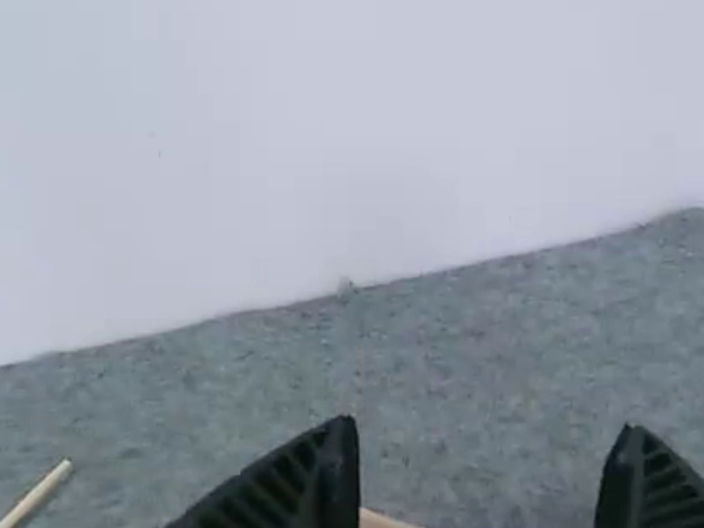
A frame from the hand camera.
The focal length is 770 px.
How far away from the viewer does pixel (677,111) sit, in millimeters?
Pixel (677,111) sits about 540 mm away.

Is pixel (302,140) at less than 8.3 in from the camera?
No.

